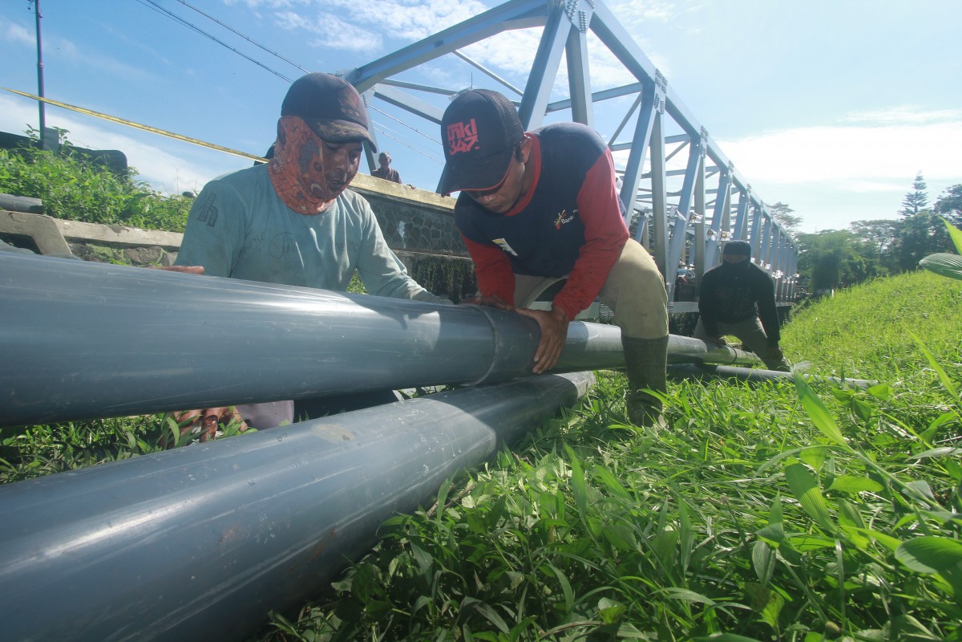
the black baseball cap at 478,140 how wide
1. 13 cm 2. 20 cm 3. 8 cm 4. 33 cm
2. 20 cm
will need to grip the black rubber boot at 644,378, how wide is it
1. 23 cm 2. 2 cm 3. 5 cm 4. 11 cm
4. 11 cm
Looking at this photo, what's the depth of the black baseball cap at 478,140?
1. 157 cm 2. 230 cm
1. 157 cm
